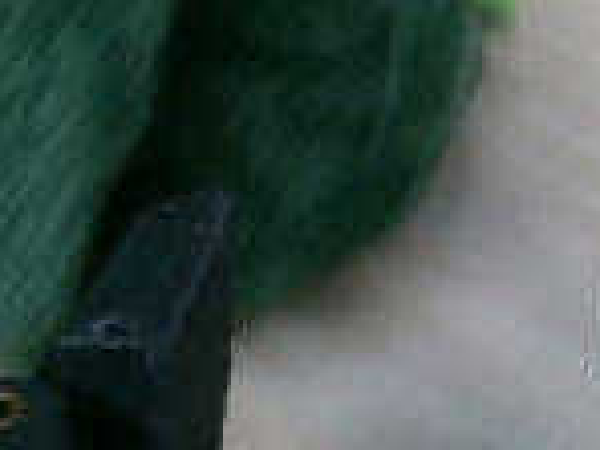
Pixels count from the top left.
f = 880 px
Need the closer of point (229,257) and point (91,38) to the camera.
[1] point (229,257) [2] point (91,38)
1
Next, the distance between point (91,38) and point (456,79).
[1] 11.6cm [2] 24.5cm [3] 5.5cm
3
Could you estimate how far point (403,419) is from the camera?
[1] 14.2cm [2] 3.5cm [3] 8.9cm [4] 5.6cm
1
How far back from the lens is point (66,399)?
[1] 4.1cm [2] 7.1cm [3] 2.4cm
2
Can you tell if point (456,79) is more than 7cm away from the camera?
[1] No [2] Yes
2
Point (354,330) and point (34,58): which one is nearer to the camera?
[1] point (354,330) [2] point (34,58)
2
